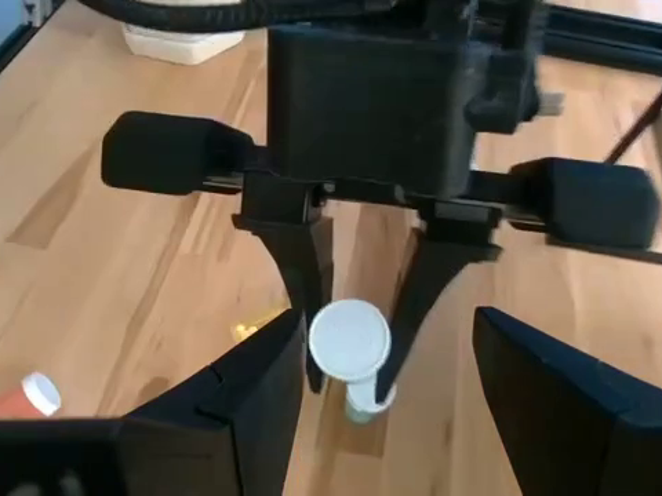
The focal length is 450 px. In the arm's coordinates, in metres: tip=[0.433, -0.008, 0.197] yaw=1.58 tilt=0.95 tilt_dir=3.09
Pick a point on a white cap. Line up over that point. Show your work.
White cap: pixel (40, 391)
Where the gripper would land: (377, 376)
Offset right in the picture ≈ -0.184 m
Offset up in the picture ≈ 0.028 m (measured in the arm's xy plane; from this camera angle, the point appears below the landing spot)
Picture right, in the arm's axes = (cos(yaw), sin(yaw)) = (cos(1.58), sin(1.58)) = (-0.009, 1.000)
Picture up, in the arm's axes = (-sin(yaw), cos(yaw)) = (-1.000, -0.009)
Move = offset right × picture right + offset up × picture up = -0.184 × (-0.009, 1.000) + 0.028 × (-1.000, -0.009) = (-0.026, -0.184) m
Goal = tip + move = (0.433, -0.008) + (-0.026, -0.184) = (0.407, -0.192) m
Length of the move = √((-0.026)² + (-0.184)²) = 0.186 m
Already lined up (within 0.02 m)? 0.186 ≥ 0.02, so no
